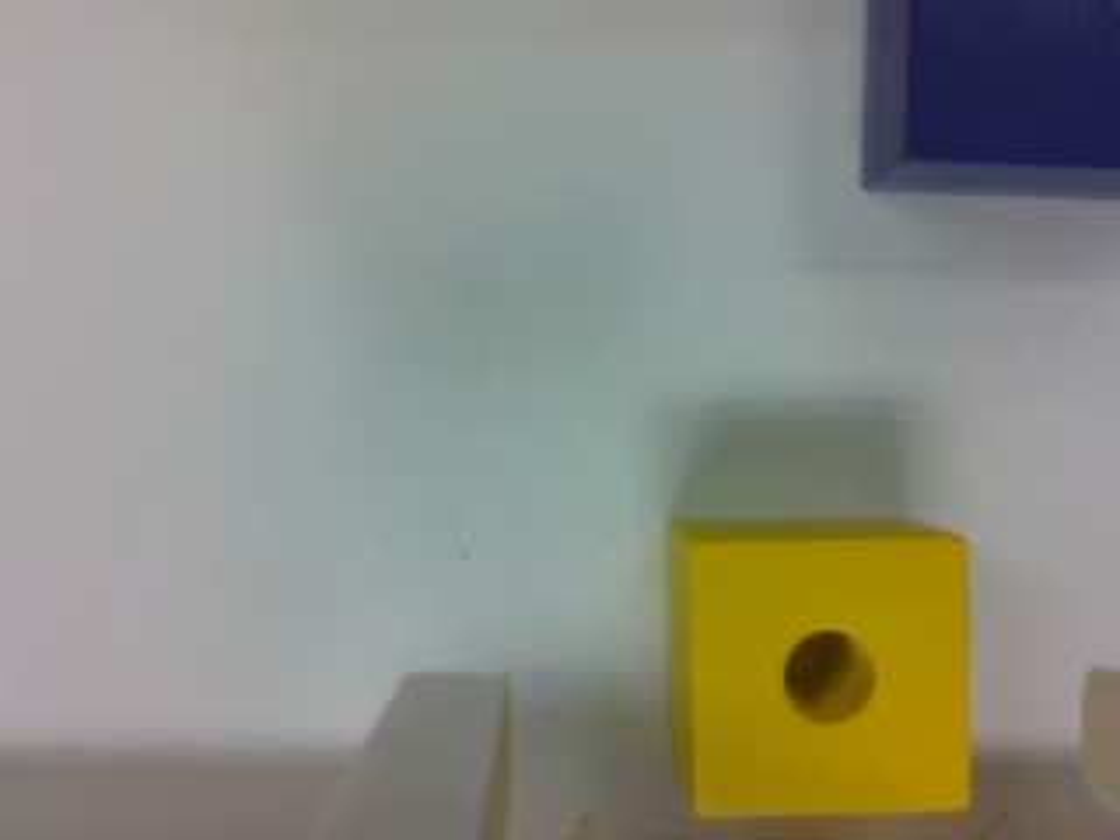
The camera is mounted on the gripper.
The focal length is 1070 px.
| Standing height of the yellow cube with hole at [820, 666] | 31mm |
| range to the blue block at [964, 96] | 195mm |
